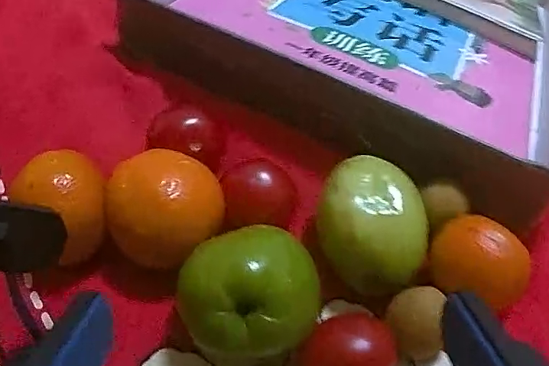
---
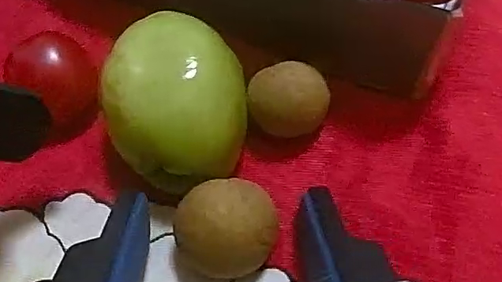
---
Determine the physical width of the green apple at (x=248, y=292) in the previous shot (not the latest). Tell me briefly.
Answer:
Probably around 0.040 metres.
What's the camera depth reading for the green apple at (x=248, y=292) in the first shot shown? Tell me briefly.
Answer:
It's about 0.120 metres away.
